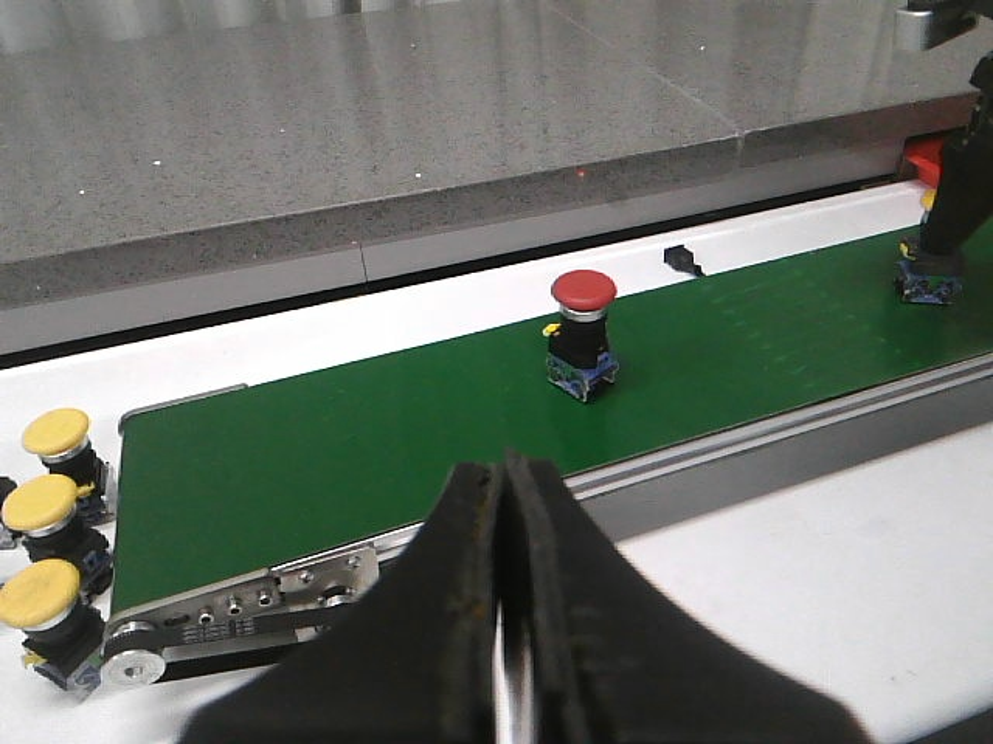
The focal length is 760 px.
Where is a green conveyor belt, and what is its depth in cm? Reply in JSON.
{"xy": [250, 479], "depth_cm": 43.7}
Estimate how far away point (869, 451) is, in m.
0.523
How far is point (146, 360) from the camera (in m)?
0.642
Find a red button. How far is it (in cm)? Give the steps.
Pixel: (584, 290)
Edges: (551, 290), (616, 290)
Size in the image = 616 − 551 = 65 px
Actual size ≈ 3.7 cm
Distance = focal length × actual size / size in the image = 760 × 3.7 / 65 = 43.3 cm
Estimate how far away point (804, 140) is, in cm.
75.9
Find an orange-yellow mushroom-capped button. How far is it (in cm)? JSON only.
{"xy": [59, 430], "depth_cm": 47.3}
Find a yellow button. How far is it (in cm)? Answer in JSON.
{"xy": [42, 589], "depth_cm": 37.9}
